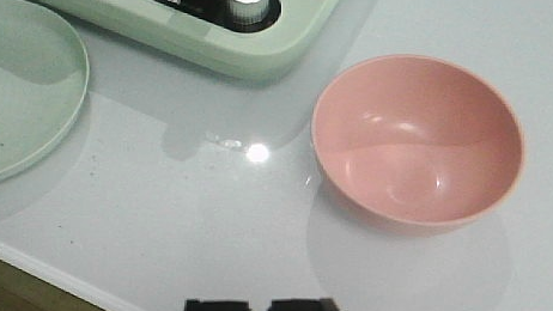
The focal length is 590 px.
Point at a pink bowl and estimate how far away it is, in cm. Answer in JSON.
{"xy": [418, 140], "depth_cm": 43.1}
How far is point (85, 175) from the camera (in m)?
0.430
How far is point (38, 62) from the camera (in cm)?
47.8
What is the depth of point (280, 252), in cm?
40.0
